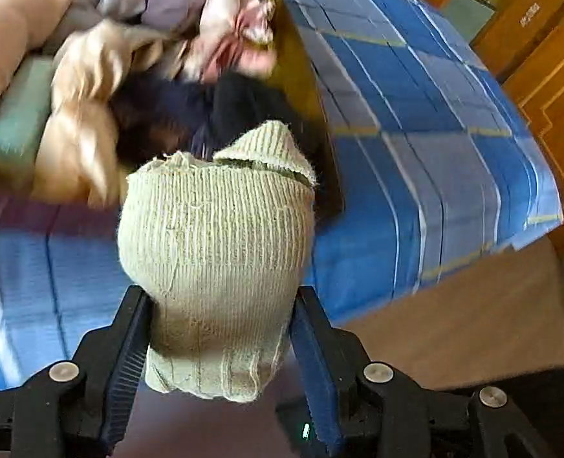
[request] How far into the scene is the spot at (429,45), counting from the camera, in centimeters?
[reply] 59.0 cm.
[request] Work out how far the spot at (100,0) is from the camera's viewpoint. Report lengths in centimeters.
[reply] 27.3 cm.
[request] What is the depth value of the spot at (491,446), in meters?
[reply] 0.060 m.
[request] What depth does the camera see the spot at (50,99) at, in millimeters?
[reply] 217 mm.
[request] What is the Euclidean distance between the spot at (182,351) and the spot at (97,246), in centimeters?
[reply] 13.7 cm.
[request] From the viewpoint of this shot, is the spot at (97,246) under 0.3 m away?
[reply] Yes.
